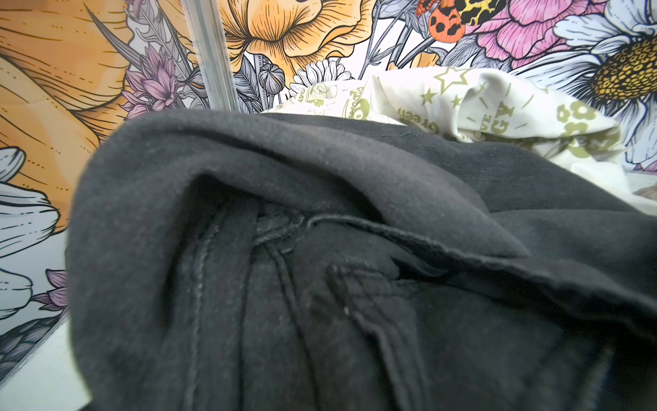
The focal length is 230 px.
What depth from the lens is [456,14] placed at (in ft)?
1.052

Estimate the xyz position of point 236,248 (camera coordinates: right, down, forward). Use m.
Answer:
(-0.025, 0.014, 0.069)

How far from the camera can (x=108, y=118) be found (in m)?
0.266

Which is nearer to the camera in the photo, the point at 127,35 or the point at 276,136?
the point at 276,136

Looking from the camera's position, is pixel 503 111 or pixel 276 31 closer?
pixel 503 111

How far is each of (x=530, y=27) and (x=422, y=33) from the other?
13.8cm

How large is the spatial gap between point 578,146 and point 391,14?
0.284 meters

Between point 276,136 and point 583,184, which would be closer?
point 276,136

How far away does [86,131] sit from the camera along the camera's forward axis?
0.246 meters

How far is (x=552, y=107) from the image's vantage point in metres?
0.168

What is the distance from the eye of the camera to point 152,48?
30.9 centimetres

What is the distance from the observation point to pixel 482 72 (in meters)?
0.161

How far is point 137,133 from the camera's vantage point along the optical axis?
6.1 cm

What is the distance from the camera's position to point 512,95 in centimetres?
16.3

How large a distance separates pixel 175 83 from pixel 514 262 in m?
0.433

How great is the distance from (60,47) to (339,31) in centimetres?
33.0

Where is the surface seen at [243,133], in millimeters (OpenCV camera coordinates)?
(-22, -17, 65)

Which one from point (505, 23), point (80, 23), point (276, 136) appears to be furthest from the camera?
point (505, 23)

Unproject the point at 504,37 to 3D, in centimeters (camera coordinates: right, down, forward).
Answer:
(26.0, -21.1, 32.4)

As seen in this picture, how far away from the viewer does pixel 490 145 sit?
0.514ft

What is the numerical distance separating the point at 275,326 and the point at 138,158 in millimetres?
56

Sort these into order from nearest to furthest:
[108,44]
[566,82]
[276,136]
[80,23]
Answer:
[276,136] < [80,23] < [108,44] < [566,82]
